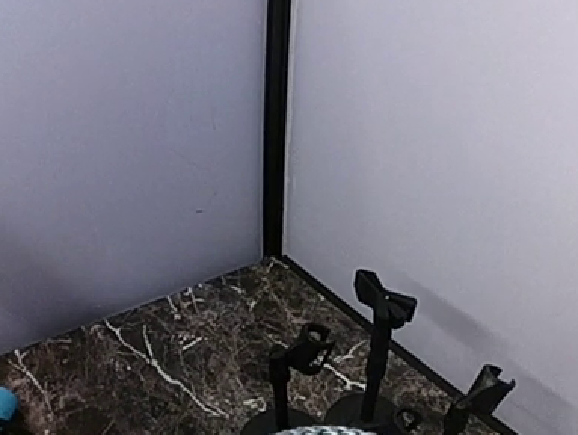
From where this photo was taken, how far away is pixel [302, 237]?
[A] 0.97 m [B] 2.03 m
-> [A]
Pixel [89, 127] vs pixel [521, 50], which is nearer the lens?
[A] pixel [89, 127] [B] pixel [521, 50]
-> [B]
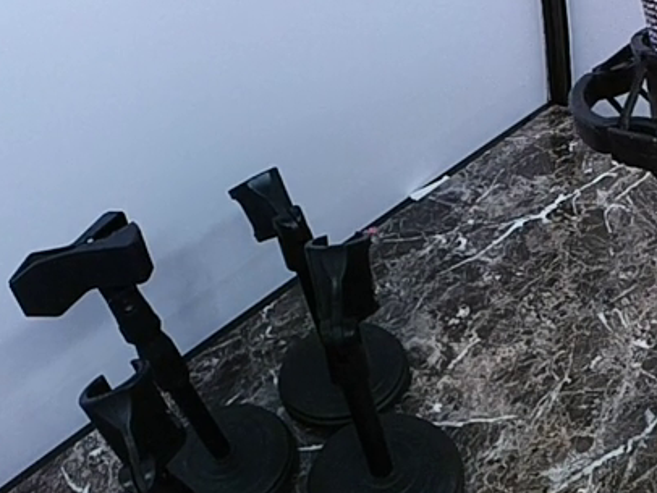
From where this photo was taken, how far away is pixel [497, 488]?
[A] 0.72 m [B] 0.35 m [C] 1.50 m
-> [B]
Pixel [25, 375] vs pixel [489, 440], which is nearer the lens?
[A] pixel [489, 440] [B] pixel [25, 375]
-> [A]
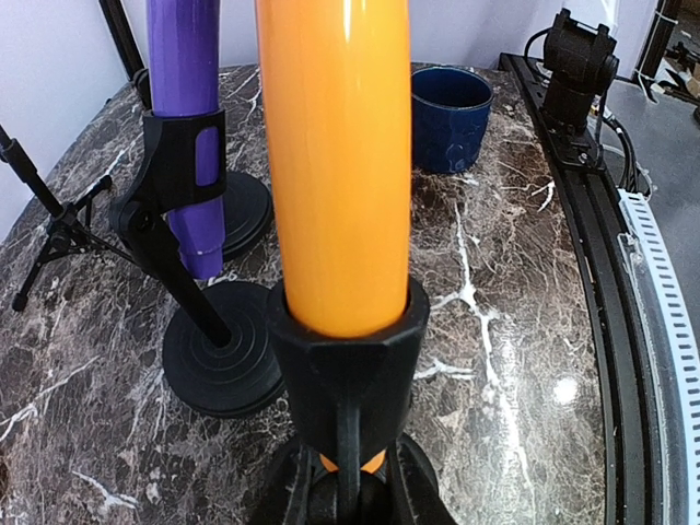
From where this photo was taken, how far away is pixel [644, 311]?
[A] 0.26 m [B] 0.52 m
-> [A]
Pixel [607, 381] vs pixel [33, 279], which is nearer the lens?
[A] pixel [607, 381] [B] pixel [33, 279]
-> [A]
